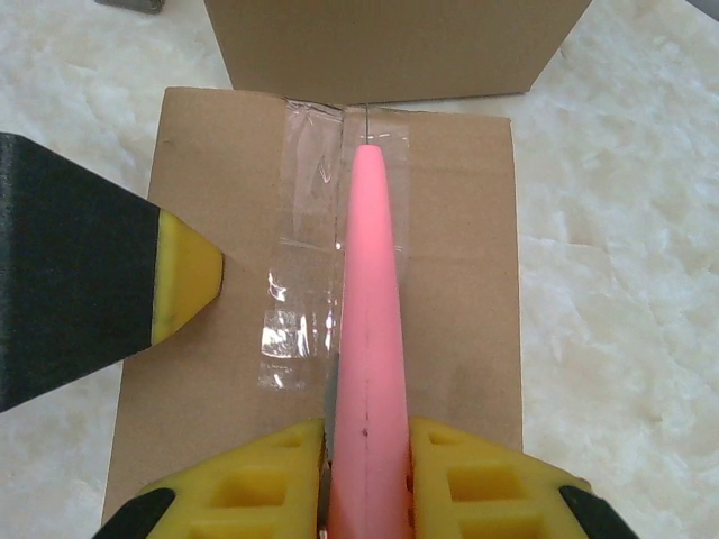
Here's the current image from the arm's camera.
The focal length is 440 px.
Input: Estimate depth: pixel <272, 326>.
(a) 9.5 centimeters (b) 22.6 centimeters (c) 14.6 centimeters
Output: c
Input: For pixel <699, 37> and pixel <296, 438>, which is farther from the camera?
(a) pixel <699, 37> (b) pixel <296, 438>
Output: a
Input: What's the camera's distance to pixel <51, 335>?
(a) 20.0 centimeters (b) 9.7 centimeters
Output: b
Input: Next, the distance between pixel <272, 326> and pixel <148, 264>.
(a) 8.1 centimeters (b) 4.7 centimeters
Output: b
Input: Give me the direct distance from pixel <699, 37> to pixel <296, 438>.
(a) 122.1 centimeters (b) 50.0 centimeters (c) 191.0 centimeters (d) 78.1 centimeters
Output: b
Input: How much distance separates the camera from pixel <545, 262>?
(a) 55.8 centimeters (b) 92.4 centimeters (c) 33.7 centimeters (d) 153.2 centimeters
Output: c
